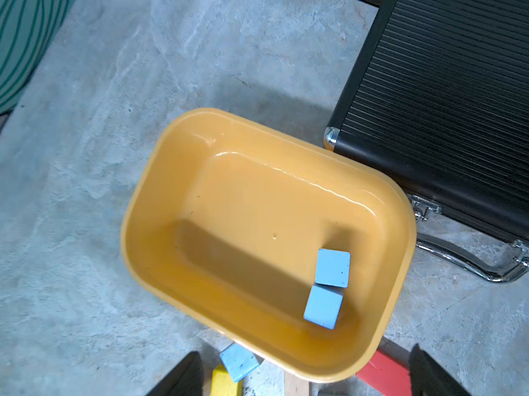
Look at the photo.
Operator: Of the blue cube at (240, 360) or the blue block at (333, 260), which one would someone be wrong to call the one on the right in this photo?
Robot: the blue cube
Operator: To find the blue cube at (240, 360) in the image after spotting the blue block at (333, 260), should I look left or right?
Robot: left
